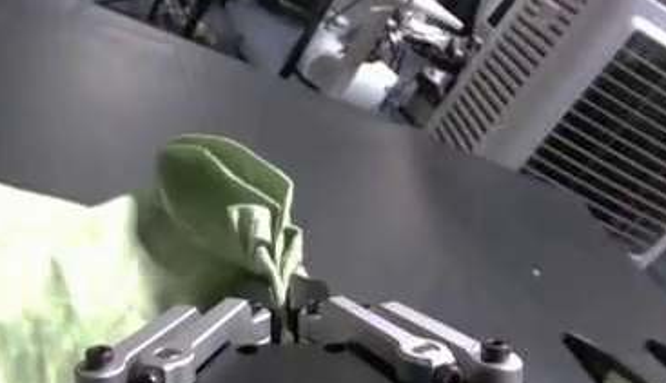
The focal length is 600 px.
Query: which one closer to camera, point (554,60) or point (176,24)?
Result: point (554,60)
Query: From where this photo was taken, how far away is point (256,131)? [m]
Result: ~0.54 m
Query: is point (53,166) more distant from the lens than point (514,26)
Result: no
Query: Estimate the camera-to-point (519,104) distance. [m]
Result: ~1.43 m
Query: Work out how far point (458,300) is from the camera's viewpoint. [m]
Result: ~0.51 m
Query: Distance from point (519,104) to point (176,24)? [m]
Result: ~1.51 m
